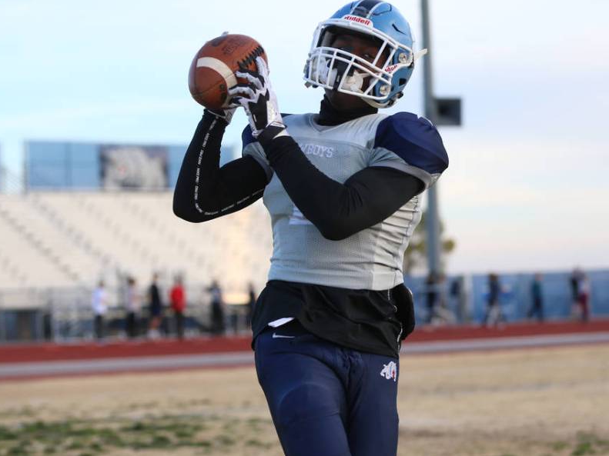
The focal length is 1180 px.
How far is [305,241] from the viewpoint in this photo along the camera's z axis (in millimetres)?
3553

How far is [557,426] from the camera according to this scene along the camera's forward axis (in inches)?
419

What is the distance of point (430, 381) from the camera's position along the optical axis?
16.4 m

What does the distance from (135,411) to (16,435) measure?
8.34 ft

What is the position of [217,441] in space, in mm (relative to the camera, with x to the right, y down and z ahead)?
(-748, 1839, 10115)

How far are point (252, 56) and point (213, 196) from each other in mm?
489

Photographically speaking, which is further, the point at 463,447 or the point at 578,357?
the point at 578,357

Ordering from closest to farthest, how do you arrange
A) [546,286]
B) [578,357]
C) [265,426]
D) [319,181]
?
1. [319,181]
2. [265,426]
3. [578,357]
4. [546,286]

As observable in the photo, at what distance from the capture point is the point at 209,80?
3.71 metres

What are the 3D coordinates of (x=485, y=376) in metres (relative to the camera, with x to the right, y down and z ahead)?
(2.61, 2.14, 16.99)

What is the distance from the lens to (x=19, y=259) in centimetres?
3700

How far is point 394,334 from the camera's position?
3.69 metres

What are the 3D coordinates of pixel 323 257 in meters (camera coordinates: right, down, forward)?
(0.06, 0.09, 3.53)

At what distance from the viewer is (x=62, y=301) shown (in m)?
31.0

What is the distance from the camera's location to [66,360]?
78.7 ft

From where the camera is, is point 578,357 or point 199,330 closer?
point 578,357

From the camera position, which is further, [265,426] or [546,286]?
[546,286]

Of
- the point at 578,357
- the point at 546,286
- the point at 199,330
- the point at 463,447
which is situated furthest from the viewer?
the point at 546,286

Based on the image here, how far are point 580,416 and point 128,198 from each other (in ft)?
112

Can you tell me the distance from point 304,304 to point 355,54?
0.81m

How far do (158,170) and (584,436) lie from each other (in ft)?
117

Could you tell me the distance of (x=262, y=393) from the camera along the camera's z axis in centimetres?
1498

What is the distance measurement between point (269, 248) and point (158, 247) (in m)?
4.14
